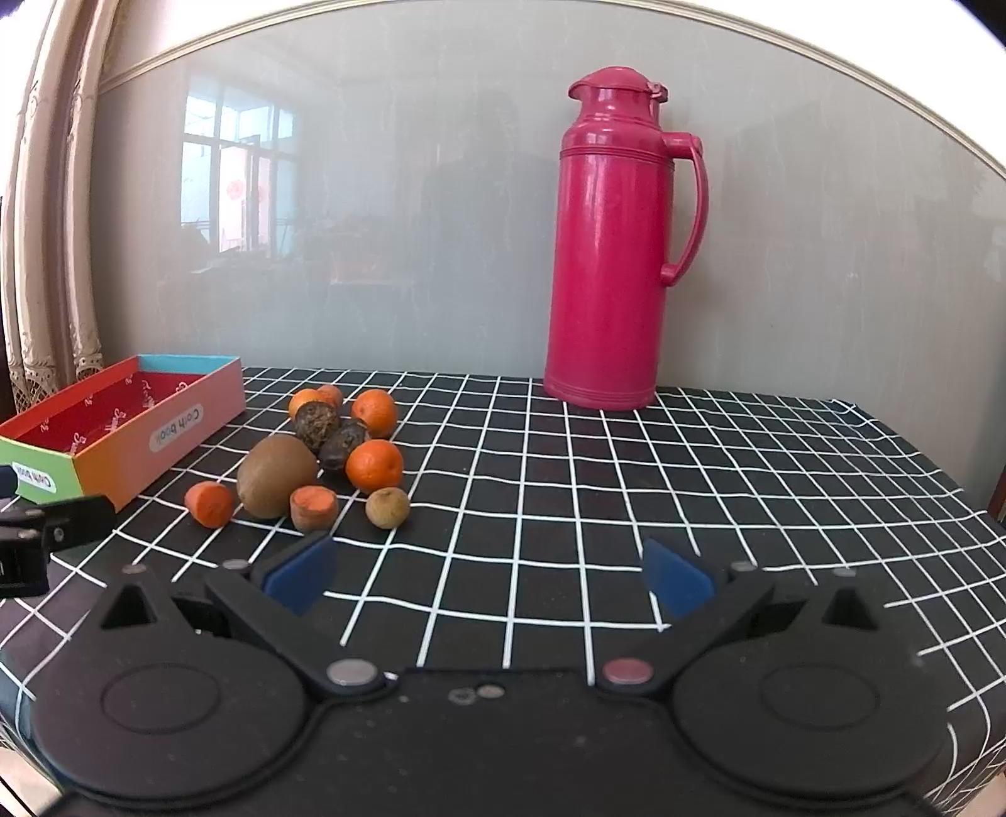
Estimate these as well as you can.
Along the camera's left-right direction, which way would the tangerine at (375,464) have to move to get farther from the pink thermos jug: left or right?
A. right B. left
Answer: B
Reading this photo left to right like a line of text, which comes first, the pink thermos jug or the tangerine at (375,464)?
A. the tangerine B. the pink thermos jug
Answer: A
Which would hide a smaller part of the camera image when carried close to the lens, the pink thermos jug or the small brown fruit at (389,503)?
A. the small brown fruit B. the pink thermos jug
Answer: A
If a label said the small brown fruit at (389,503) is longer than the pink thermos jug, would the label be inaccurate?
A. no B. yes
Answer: B
